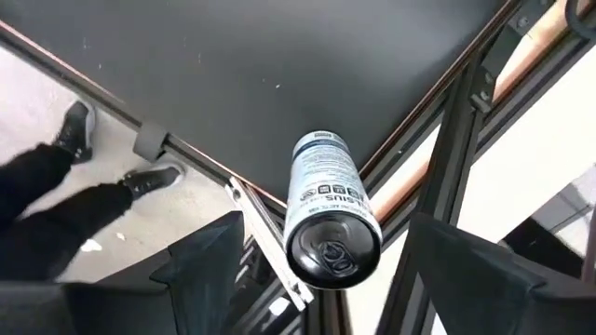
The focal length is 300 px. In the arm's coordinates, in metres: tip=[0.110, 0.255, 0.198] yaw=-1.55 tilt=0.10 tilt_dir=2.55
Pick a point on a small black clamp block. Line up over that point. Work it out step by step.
Small black clamp block: pixel (152, 135)
Spot straight below the gripper: (322, 98)
Offset right in the picture ~ -0.173 m
Offset up in the picture ~ -0.039 m
Picture right, in the arm's axes = (cos(yaw), sin(yaw)) = (cos(-1.55), sin(-1.55)) = (0.021, -1.000)
Picture up, in the arm's axes = (-sin(yaw), cos(yaw)) = (1.000, 0.021)
Move = offset right * picture right + offset up * picture up = -0.173 * (0.021, -1.000) + (-0.039) * (1.000, 0.021) = (-0.043, 0.172) m
Target = tip + move = (0.110, 0.255) + (-0.043, 0.172) = (0.067, 0.427) m
Distance to move = sqrt((-0.043)**2 + 0.172**2) = 0.177 m
Lined up before the move (within 0.02 m)? 0.177 >= 0.02, so no
